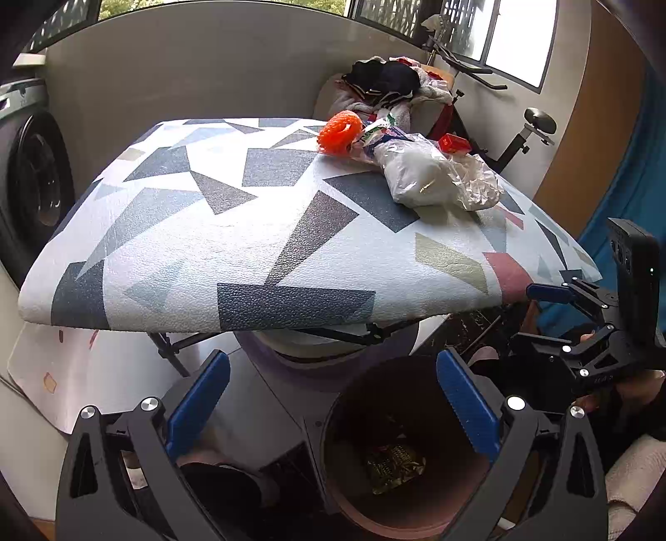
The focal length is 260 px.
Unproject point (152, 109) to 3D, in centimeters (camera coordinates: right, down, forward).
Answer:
(-74.7, -69.9, 69.7)

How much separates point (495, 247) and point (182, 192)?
15.46 inches

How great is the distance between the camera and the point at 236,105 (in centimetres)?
95.2

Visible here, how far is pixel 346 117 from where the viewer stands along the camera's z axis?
320 mm

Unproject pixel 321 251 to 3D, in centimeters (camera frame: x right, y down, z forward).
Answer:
(-0.8, -2.1, 21.7)

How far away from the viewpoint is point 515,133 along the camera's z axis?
1.111 metres

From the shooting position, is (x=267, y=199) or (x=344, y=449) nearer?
(x=267, y=199)

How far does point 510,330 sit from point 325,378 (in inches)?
31.30

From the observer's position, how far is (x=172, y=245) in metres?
0.195

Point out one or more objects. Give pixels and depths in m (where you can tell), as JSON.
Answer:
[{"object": "exercise bike", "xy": [529, 124]}, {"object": "orange bristly ring", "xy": [339, 131]}, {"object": "white plastic bag", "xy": [421, 175], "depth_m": 0.272}, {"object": "lilac basin", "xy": [333, 357]}, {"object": "patterned table", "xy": [249, 232], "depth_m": 0.221}, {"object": "brown bin", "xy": [374, 512]}]

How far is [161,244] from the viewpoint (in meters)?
0.193

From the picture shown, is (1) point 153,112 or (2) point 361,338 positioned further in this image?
(1) point 153,112

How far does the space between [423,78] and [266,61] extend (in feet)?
2.495

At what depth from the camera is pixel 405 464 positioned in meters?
0.375

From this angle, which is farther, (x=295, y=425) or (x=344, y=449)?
(x=295, y=425)

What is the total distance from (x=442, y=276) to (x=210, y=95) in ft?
3.919

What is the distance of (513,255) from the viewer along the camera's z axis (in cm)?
27.7

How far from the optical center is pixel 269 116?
43.27 inches
